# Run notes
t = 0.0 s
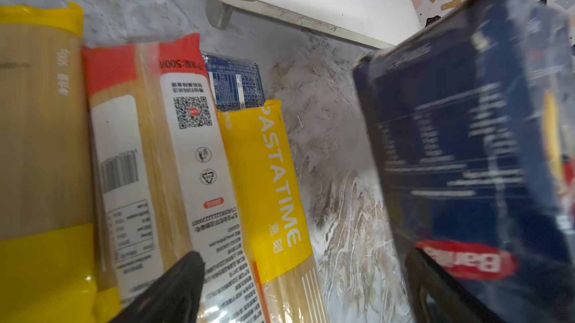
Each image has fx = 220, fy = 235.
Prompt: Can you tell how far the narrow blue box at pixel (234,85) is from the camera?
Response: 0.232 meters.

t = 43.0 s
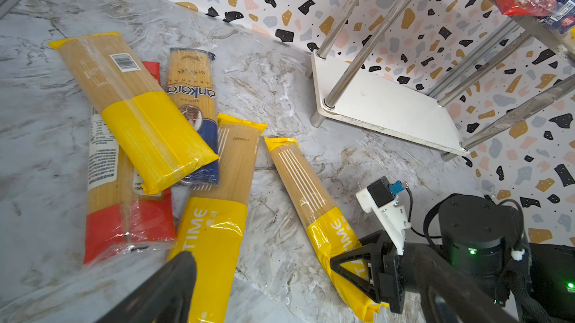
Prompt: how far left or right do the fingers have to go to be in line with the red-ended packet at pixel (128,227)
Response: Left by 0.194 meters.

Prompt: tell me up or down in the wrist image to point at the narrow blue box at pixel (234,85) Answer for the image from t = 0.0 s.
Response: Up.

